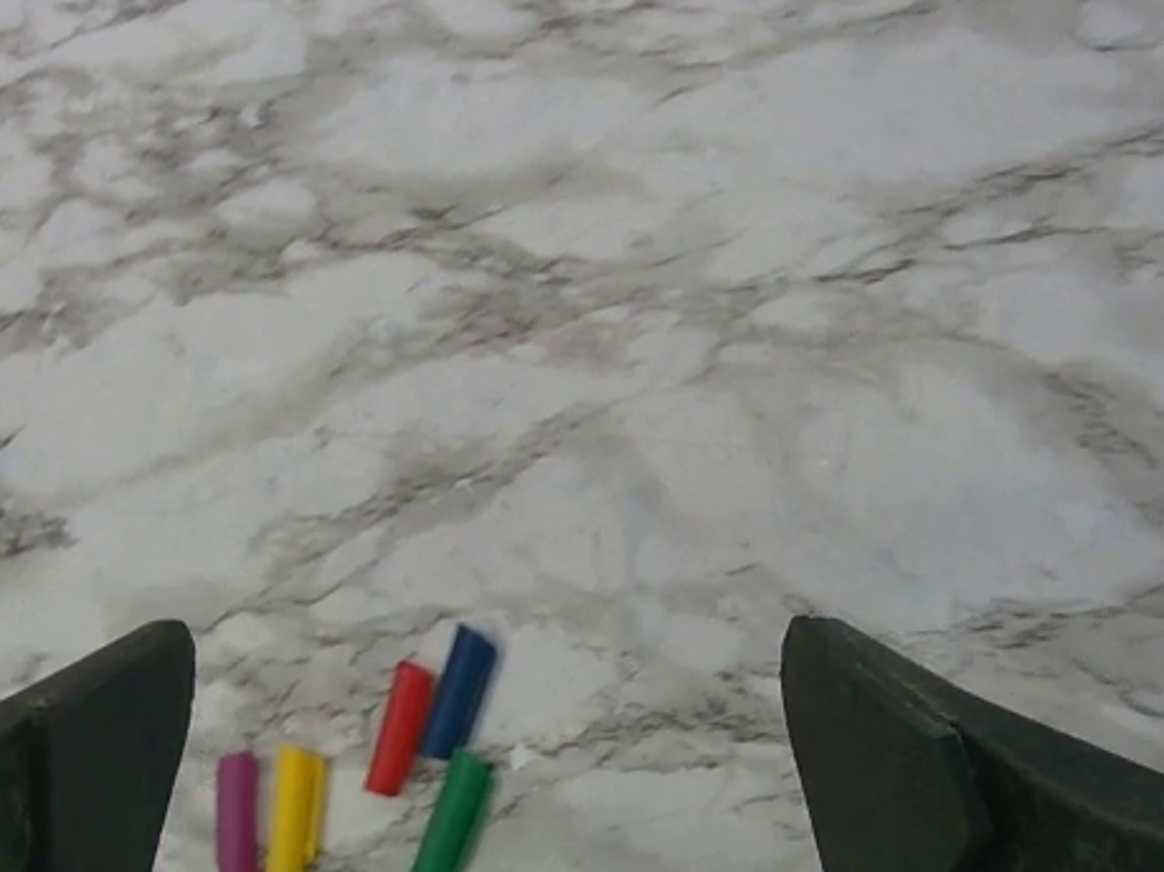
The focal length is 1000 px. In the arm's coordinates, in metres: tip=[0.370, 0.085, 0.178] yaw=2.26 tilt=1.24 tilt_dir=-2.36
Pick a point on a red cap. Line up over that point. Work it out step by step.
Red cap: pixel (412, 680)
Where the gripper would land: (641, 754)
Error right in the image ≈ -0.068 m
Error up in the image ≈ 0.024 m
Image right, in the arm's axes = (cos(yaw), sin(yaw)) = (cos(2.26), sin(2.26)) = (-0.636, 0.772)
Image up, in the arm's axes = (-sin(yaw), cos(yaw)) = (-0.772, -0.636)
Move = error right × image right + error up × image up = -0.068 × (-0.636, 0.772) + 0.024 × (-0.772, -0.636) = (0.025, -0.068) m
Goal = tip + move = (0.370, 0.085) + (0.025, -0.068) = (0.395, 0.017) m
Length of the move = √(0.025² + (-0.068)²) = 0.072 m
Lined up before the move (within 0.02 m)? 0.072 ≥ 0.02, so no
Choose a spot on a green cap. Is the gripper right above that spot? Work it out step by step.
Green cap: pixel (457, 814)
Where the gripper would land: (641, 754)
Error right in the image ≈ -0.054 m
Error up in the image ≈ -0.017 m
Image right, in the arm's axes = (cos(yaw), sin(yaw)) = (cos(2.26), sin(2.26)) = (-0.636, 0.772)
Image up, in the arm's axes = (-sin(yaw), cos(yaw)) = (-0.772, -0.636)
Move = error right × image right + error up × image up = -0.054 × (-0.636, 0.772) + (-0.017) × (-0.772, -0.636) = (0.047, -0.031) m
Goal = tip + move = (0.370, 0.085) + (0.047, -0.031) = (0.417, 0.054) m
Length of the move = √(0.047² + (-0.031)²) = 0.056 m
Lined up (within 0.02 m)? 0.056 ≥ 0.02, so no
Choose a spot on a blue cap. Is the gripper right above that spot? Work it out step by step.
Blue cap: pixel (472, 655)
Where the gripper would land: (641, 754)
Error right in the image ≈ -0.048 m
Error up in the image ≈ 0.031 m
Image right, in the arm's axes = (cos(yaw), sin(yaw)) = (cos(2.26), sin(2.26)) = (-0.636, 0.772)
Image up, in the arm's axes = (-sin(yaw), cos(yaw)) = (-0.772, -0.636)
Move = error right × image right + error up × image up = -0.048 × (-0.636, 0.772) + 0.031 × (-0.772, -0.636) = (0.007, -0.057) m
Goal = tip + move = (0.370, 0.085) + (0.007, -0.057) = (0.377, 0.028) m
Length of the move = √(0.007² + (-0.057)²) = 0.057 m
Lined up (within 0.02 m)? 0.057 ≥ 0.02, so no
